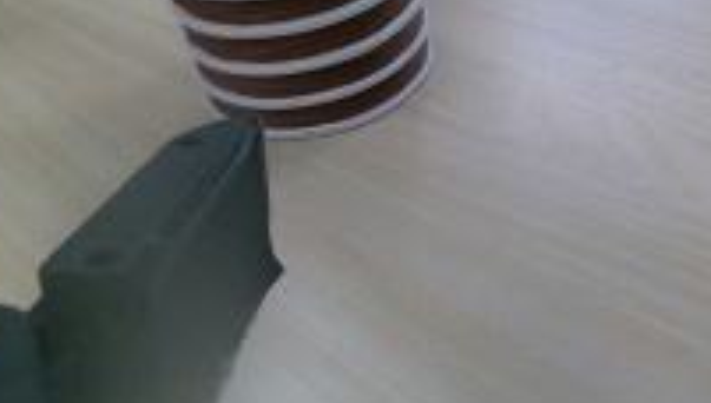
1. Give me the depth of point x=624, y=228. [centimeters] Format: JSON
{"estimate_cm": 21.0}
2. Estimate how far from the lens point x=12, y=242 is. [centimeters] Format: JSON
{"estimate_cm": 26.0}
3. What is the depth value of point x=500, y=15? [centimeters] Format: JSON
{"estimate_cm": 30.3}
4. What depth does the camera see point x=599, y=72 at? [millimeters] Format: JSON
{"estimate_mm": 264}
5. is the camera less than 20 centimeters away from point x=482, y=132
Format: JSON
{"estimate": false}
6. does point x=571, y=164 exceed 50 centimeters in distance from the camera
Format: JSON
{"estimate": false}
